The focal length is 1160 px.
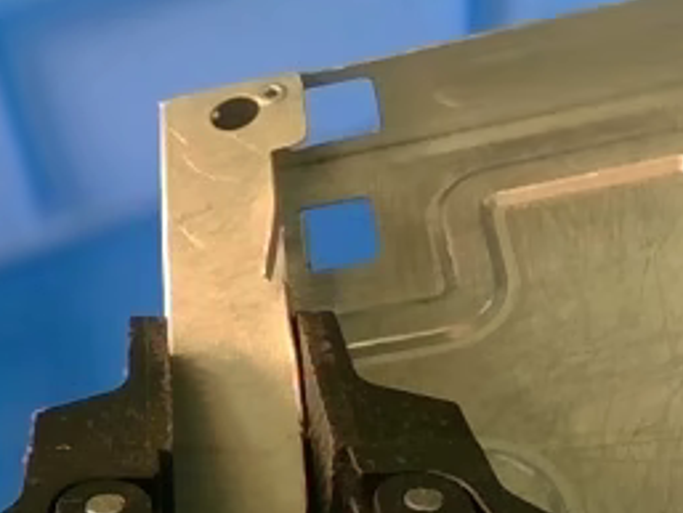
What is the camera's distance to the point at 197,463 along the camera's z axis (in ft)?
0.495

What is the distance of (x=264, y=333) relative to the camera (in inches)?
6.52

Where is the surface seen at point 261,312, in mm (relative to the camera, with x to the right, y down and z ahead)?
(-12, 8, 168)

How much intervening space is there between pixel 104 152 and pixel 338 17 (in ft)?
0.225

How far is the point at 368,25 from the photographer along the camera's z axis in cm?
30.7

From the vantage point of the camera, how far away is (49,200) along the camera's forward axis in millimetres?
292

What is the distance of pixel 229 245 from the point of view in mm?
177

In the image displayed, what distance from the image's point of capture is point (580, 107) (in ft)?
0.702

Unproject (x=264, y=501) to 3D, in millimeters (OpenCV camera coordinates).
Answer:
(-10, 31, 147)

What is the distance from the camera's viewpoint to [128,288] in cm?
28.8

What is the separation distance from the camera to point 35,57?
0.270 m

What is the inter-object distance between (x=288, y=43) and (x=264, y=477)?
0.171 m

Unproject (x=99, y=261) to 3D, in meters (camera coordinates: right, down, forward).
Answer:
(-0.063, 0.001, 0.294)

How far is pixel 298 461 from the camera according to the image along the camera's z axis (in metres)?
0.151
